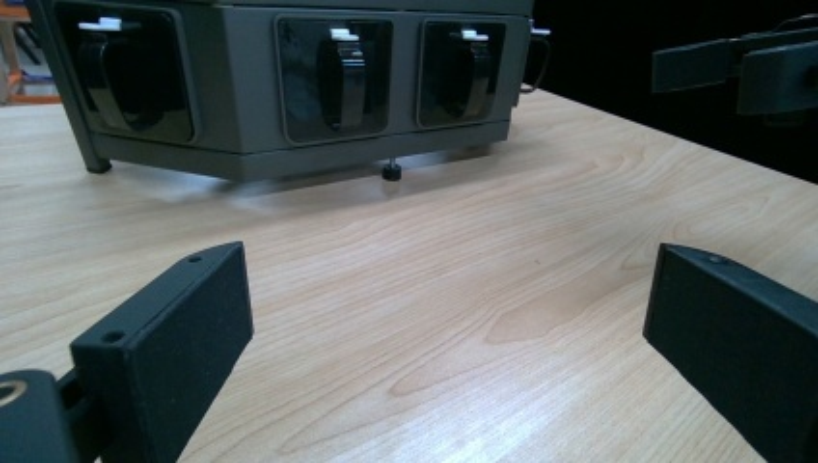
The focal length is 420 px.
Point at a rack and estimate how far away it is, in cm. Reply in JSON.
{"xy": [290, 143], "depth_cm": 31.2}
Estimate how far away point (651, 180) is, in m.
0.434
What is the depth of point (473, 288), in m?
0.260
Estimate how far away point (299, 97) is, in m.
0.300
